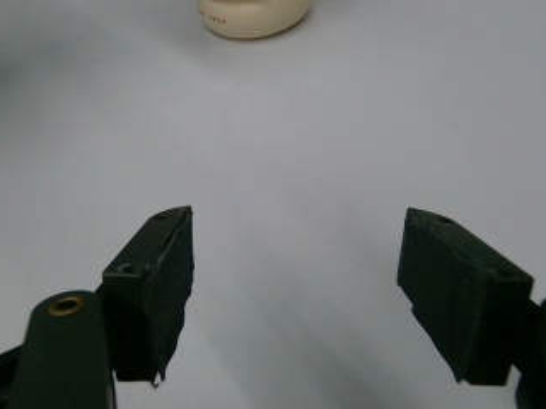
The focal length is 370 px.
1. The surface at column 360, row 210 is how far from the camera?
I'd estimate 0.200 m.
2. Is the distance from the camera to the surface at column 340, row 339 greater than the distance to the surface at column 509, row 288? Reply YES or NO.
YES
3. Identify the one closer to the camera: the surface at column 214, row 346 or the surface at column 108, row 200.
Closer: the surface at column 214, row 346
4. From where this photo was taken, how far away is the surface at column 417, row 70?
That's 0.265 m.
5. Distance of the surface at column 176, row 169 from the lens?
I'd estimate 0.234 m.
